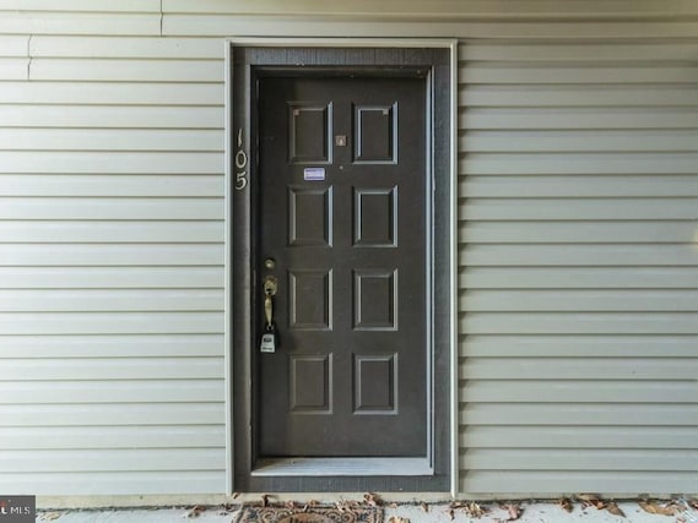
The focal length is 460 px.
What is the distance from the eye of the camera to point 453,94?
7.18 ft

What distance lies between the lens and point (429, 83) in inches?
89.0

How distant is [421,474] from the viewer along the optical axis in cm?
224

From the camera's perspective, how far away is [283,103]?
231 cm

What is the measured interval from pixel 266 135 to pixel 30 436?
6.10 feet

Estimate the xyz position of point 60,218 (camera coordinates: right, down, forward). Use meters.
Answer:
(-1.38, -0.20, 2.17)

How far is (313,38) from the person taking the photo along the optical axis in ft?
7.14

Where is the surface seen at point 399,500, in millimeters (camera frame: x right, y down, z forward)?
(246, 1170, 2235)

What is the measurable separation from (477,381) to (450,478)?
487mm

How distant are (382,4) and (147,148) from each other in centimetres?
132

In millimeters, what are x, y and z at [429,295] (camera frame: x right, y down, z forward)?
(402, 171, 2273)

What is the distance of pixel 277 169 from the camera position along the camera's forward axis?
2.31 meters

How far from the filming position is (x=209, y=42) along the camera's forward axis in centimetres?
217

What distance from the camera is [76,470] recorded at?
2187 millimetres

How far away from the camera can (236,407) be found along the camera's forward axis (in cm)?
221

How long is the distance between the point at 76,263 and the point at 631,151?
107 inches

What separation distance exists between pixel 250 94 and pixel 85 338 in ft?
4.67

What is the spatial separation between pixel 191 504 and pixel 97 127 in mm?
1875
